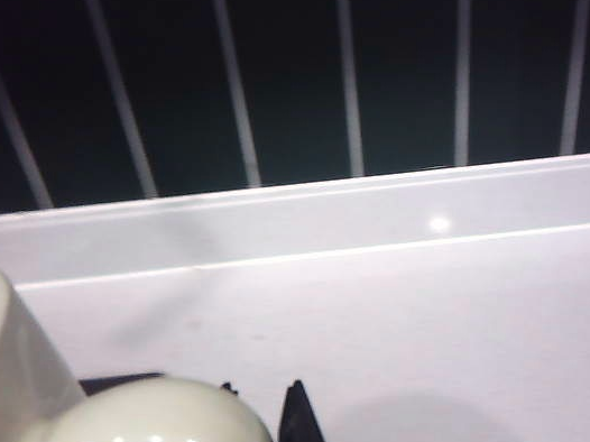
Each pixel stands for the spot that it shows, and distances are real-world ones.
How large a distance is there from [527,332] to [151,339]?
9.15 inches

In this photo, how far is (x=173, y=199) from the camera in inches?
15.19

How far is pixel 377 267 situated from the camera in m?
0.37

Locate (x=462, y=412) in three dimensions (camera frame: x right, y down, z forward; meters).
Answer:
(0.085, 0.096, 0.258)

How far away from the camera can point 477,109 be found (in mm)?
359

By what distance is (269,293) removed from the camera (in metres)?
0.36

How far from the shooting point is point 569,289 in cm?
32.7

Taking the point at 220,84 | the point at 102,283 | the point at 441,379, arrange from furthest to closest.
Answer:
1. the point at 102,283
2. the point at 220,84
3. the point at 441,379

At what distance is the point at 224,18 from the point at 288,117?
0.08m

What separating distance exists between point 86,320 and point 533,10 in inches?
14.39

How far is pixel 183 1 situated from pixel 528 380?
0.30 metres

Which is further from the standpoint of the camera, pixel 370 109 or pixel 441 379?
pixel 370 109

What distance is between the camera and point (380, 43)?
1.097 ft

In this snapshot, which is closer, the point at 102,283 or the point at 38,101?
the point at 38,101

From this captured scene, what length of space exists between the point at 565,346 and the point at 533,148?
0.507ft

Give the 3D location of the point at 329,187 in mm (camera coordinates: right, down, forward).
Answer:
(25, -25, 376)

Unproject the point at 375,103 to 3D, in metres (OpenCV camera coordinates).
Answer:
(0.057, -0.083, 0.355)

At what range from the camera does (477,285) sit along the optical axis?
34.2cm

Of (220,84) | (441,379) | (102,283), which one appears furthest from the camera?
(102,283)

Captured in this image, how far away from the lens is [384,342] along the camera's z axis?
1.007 ft

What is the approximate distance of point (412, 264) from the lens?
373mm

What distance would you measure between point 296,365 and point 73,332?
0.520ft
